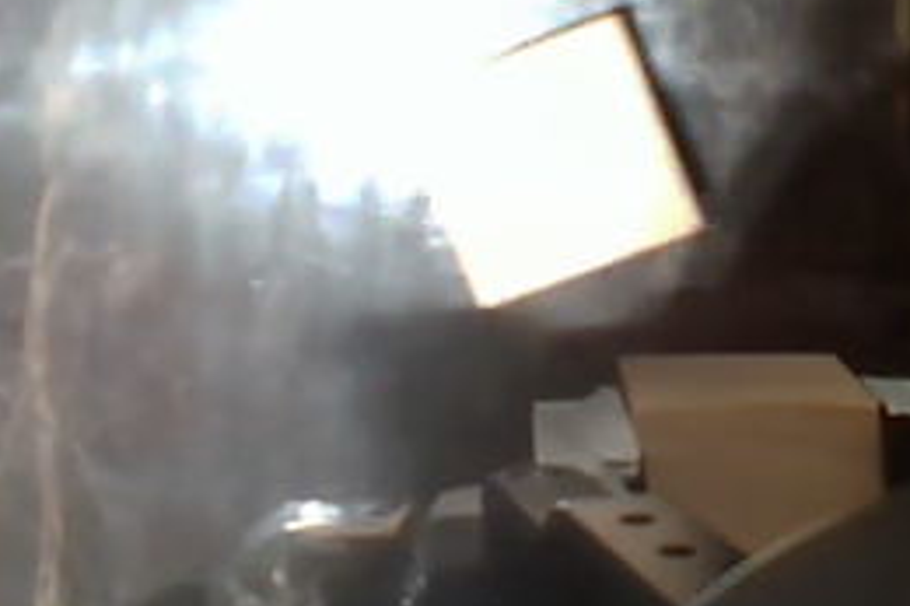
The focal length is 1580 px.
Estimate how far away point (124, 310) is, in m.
0.23
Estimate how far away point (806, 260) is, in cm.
22.7
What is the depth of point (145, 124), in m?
0.23
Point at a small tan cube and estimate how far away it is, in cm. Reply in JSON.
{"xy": [558, 180], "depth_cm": 19.9}
